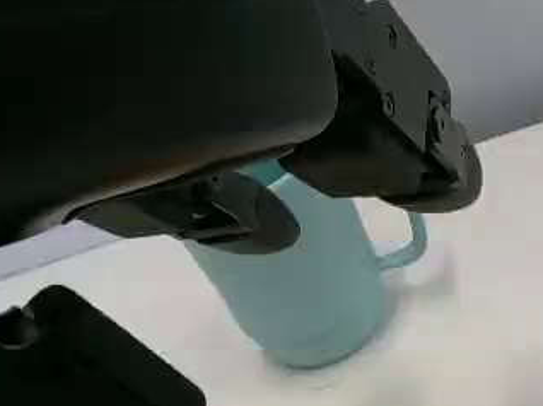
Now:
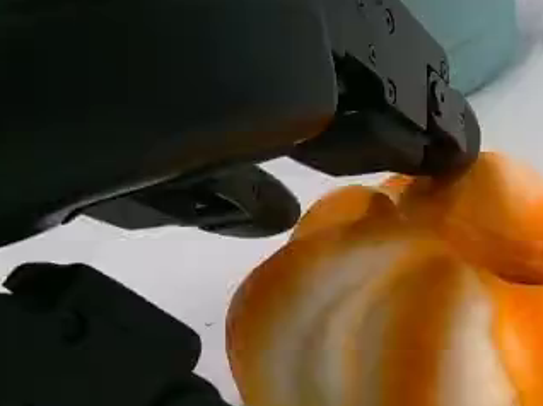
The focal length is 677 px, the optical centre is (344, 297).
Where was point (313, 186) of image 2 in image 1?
out of view
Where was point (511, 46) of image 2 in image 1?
[380, 310]
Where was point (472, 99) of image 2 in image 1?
[355, 357]
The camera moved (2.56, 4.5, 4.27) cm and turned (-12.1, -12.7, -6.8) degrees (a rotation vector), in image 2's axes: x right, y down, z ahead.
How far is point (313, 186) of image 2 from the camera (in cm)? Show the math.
Same point in image 1: out of view, so can't triangulate
Depth: about 27.2 cm
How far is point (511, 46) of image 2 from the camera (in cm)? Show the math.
Same point in image 1: (380, 310)
Lens distortion: small
With the camera's turn undone = (380, 310) rotated by (12.1, 12.7, 6.8) degrees = (544, 177)
Parallax in y = 177 - 46 = 131 px
Pixels from centre = 177 - 297 = -120 px
Depth = (focal length * move down - pixels from centre * move ahead) / parallax = (677 * 4.5 - (-120) * 4.27) / 131 = (3046.5 - (-512.4)) / 131 = 3558.9 / 131 = 27.2 cm
